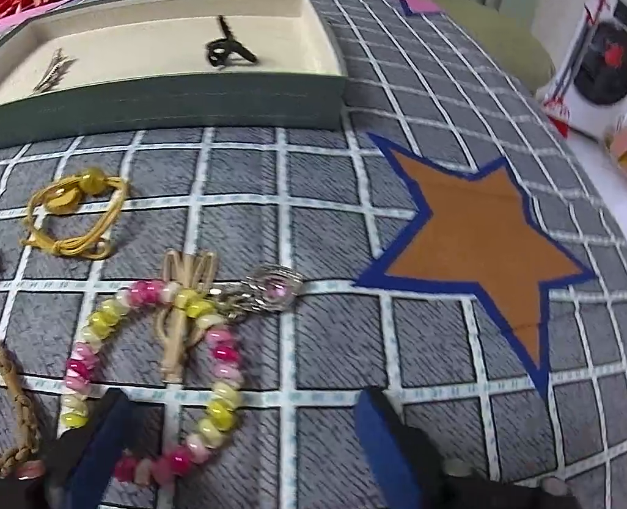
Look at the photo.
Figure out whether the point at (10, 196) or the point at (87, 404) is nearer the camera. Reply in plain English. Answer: Closer: the point at (87, 404)
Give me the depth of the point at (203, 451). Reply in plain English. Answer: It's 3.9 in away.
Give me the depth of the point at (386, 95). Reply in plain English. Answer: Maybe 9.7 in.
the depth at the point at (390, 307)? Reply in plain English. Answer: It's 5.7 in away.
